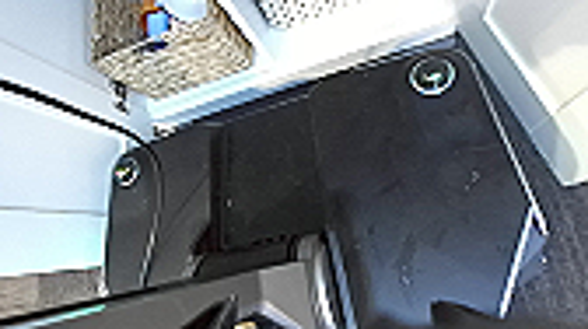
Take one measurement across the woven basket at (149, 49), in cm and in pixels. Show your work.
Actual span ≈ 36.9 cm
Edge pixels: (92, 49), (250, 49)
Span in pixels = 250 − 92 = 158 px
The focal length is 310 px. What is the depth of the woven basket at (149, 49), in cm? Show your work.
Distance from the camera = focal length × actual span ÷ span in pixels = 310 × 36.9 ÷ 158 = 72.4 cm
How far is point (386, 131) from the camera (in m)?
0.43
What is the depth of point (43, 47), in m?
0.61
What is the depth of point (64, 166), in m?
0.60
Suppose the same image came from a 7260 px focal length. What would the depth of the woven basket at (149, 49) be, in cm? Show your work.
Distance from the camera = focal length × actual span ÷ span in pixels = 7260 × 36.9 ÷ 158 = 1695.5 cm
